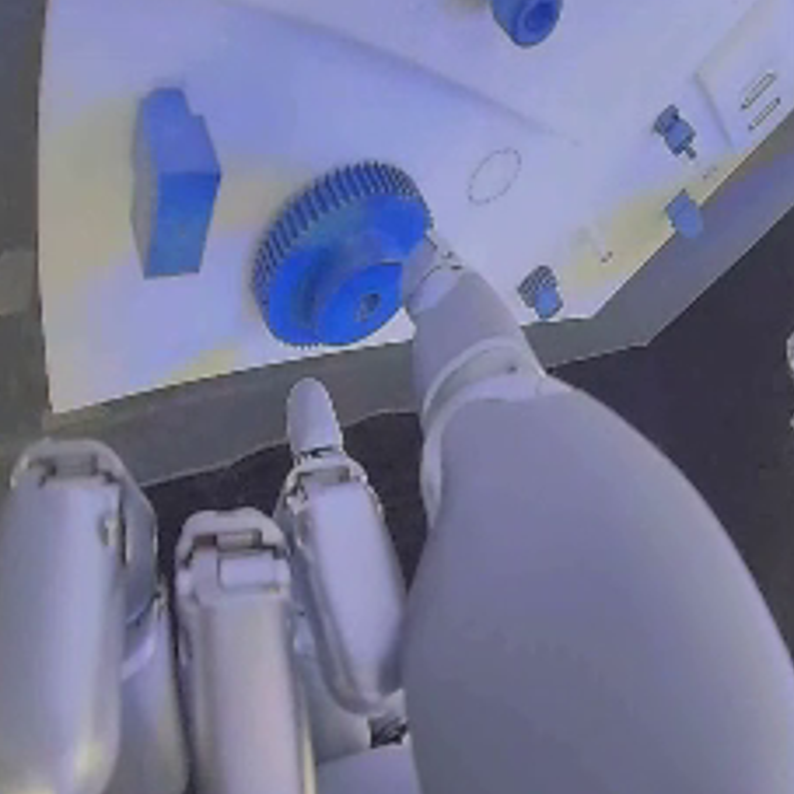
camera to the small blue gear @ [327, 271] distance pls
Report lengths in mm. 125 millimeters
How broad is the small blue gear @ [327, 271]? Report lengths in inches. 2.1 inches
